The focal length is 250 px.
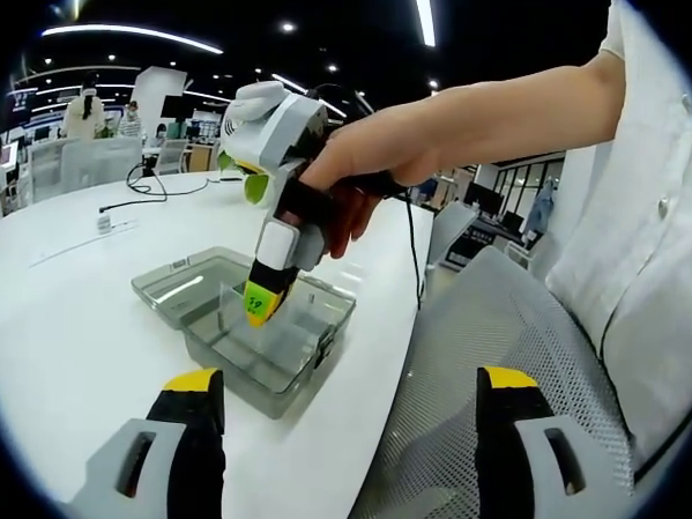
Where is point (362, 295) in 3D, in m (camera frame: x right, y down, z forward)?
(0.027, 0.059, 0.396)

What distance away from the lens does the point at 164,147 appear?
201.8 centimetres

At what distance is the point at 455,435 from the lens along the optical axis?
146 millimetres

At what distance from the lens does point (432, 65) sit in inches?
110.92

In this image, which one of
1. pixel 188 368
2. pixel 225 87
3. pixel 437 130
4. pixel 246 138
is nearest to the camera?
pixel 437 130

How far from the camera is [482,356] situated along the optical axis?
205 mm

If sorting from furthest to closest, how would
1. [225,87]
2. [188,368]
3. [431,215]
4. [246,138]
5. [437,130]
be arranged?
1. [225,87]
2. [431,215]
3. [188,368]
4. [246,138]
5. [437,130]

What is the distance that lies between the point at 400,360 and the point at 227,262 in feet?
0.90

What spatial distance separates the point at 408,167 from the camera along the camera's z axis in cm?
16.0

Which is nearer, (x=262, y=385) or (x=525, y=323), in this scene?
(x=262, y=385)

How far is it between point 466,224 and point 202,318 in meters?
1.16

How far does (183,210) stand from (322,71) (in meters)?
4.88

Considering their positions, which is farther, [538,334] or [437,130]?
[538,334]

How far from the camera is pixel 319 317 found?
1.006 feet

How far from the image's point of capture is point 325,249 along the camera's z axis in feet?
0.62

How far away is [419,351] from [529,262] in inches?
98.20

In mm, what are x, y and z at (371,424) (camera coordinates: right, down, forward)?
(23, 150, 183)

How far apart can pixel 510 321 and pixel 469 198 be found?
11.205 ft

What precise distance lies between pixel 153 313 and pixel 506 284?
428 millimetres

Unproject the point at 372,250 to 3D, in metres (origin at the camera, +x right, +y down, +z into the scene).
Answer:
(0.067, -0.024, 0.614)

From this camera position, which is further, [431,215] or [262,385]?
[431,215]

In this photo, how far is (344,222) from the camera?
210mm

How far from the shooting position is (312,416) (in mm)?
179
